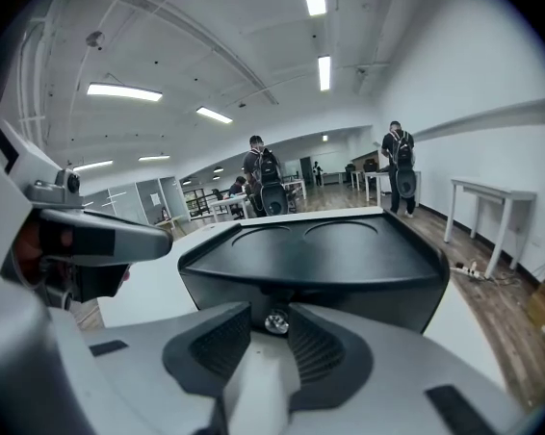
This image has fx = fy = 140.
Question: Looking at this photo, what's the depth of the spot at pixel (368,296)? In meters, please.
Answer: 0.075

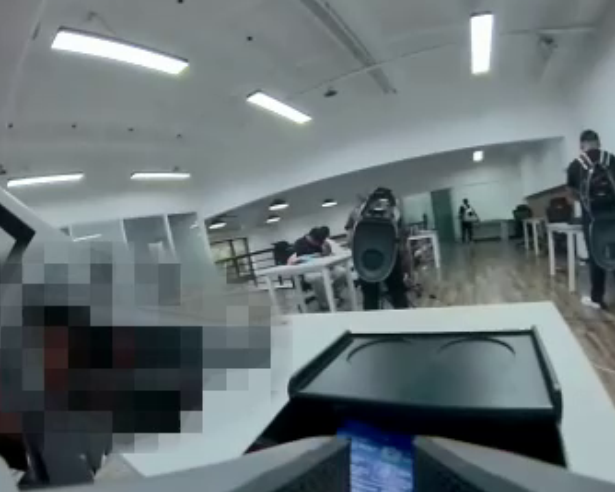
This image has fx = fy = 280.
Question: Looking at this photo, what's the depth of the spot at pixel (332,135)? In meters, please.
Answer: 4.867

